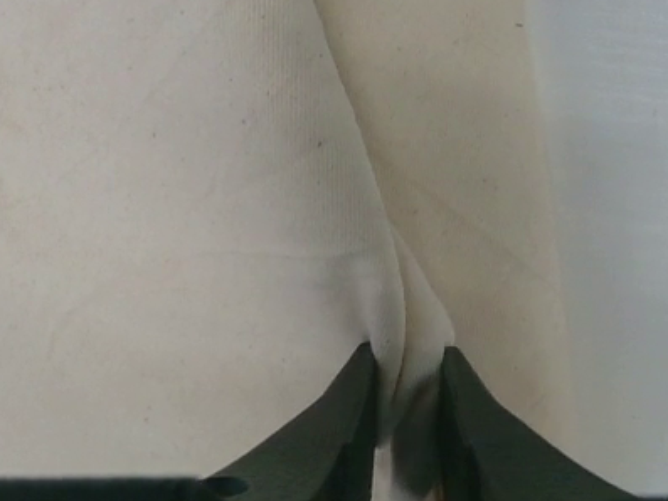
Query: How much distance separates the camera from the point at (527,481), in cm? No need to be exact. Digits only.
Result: 7
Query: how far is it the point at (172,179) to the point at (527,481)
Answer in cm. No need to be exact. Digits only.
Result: 15
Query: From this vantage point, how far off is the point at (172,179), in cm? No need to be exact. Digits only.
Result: 20
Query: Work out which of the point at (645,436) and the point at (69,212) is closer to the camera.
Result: point at (645,436)
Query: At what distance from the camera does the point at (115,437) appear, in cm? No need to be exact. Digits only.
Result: 23
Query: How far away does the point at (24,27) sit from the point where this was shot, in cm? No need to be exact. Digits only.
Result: 20
